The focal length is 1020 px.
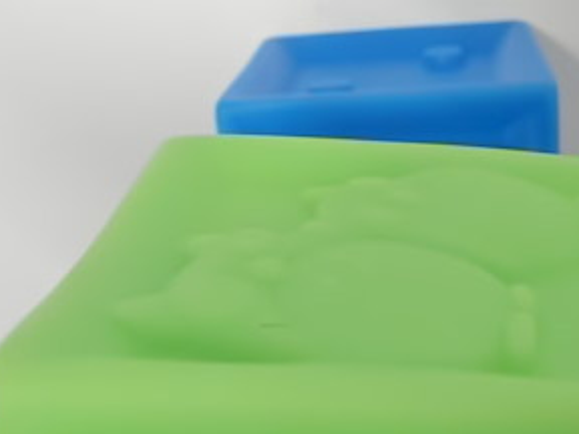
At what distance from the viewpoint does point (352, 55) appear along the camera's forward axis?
19.0cm

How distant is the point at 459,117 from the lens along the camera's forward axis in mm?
160

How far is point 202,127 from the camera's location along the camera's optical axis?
217mm

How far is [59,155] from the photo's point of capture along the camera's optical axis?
0.223 metres

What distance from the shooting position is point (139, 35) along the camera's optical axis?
212 mm

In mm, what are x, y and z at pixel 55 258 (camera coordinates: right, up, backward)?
(-50, -9, -231)

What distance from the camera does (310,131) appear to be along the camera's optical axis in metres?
0.164

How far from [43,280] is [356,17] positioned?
0.091 meters

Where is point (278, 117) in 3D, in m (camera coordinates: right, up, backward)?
(-0.002, 0.016, -0.163)

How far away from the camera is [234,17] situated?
20.8 centimetres

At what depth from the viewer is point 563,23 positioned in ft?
0.658

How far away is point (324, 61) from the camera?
0.187m

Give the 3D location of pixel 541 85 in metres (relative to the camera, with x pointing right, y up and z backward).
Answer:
(0.040, 0.021, -0.157)

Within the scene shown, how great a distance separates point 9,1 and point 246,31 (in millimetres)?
48
